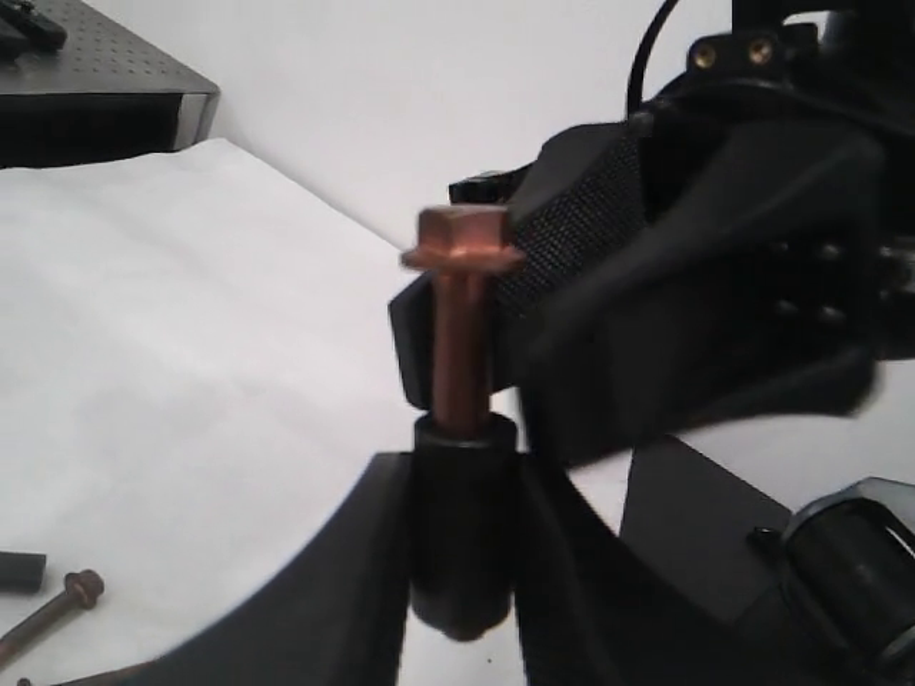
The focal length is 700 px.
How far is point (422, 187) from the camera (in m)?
0.77
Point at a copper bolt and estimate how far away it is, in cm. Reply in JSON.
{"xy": [458, 329], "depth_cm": 10.0}
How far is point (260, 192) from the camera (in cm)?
76.4
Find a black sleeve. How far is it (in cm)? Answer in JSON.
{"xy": [459, 528], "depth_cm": 10.2}
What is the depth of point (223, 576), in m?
0.38
